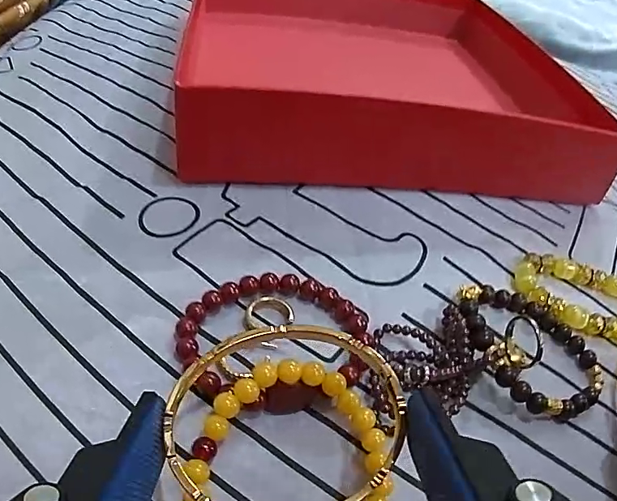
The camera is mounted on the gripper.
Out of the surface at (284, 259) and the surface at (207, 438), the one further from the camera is the surface at (284, 259).
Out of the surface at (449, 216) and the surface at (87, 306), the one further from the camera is the surface at (449, 216).
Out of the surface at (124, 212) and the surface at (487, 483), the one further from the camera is the surface at (124, 212).
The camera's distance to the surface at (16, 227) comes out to 7 inches.
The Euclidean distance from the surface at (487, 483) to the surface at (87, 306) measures 6 inches.
